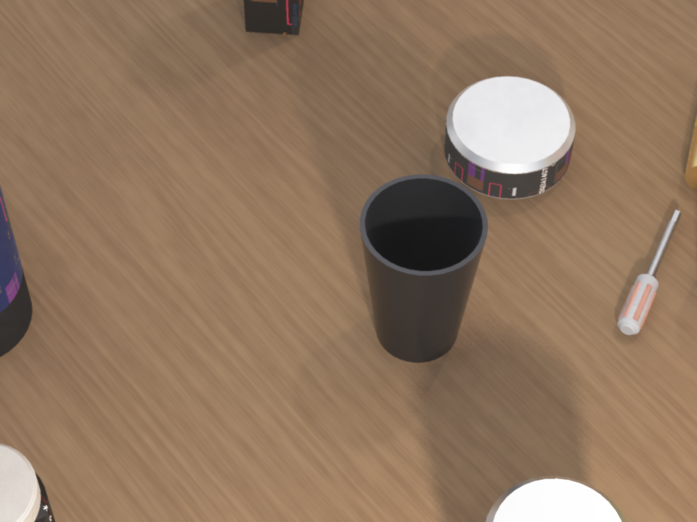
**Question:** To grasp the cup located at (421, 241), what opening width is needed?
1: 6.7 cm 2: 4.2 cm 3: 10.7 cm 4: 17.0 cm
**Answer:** 1

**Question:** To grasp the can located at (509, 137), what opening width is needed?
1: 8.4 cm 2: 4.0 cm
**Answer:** 1

